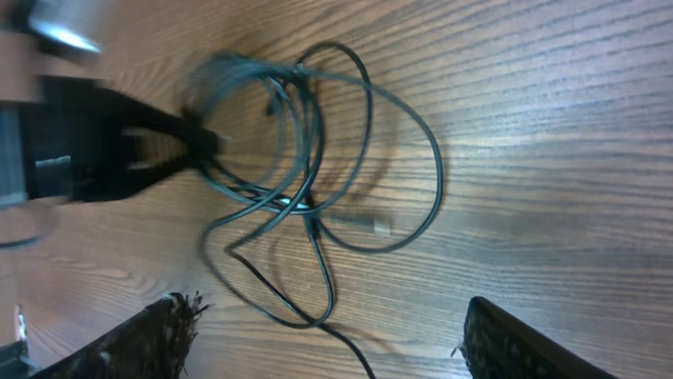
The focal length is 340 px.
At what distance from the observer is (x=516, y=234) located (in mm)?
236

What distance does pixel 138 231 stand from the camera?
1.575 feet

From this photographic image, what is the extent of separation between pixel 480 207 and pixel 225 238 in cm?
27.3

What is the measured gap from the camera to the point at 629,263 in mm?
207

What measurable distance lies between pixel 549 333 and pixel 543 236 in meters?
0.07

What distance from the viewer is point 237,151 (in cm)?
36.5

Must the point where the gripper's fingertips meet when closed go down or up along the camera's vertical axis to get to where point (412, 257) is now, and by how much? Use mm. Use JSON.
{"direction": "down", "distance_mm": 22}

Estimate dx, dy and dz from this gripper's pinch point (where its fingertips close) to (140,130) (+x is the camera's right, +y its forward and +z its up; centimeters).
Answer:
(-12.0, 11.7, 7.1)

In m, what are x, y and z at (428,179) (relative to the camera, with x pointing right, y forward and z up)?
(0.074, 0.264, 0.007)

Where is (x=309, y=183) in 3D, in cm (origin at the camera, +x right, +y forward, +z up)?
(-2.2, 31.7, 0.4)

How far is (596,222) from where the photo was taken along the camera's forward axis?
213 millimetres

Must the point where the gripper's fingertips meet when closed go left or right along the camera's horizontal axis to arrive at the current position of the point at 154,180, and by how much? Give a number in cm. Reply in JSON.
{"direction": "left", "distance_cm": 11.7}

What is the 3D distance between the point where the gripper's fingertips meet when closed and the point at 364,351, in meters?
0.25

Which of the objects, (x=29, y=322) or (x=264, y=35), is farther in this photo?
(x=29, y=322)

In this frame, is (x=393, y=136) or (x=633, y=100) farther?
(x=393, y=136)

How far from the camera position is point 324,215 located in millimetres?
317

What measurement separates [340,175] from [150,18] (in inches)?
12.79

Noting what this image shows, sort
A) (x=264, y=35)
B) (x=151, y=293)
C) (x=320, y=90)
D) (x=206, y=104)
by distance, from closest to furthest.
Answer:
(x=320, y=90) → (x=264, y=35) → (x=206, y=104) → (x=151, y=293)

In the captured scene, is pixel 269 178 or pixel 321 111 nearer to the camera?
pixel 321 111

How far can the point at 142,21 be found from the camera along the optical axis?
42.7 centimetres

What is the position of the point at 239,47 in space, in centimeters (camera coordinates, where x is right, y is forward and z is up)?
(-9.6, 34.8, 14.3)

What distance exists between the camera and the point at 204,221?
40.4 cm

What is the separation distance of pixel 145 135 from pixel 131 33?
314 millimetres

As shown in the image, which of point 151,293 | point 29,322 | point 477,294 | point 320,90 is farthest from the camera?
point 29,322

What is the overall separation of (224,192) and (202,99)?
10.8cm

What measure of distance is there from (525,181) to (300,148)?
0.19m

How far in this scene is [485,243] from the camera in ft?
0.81
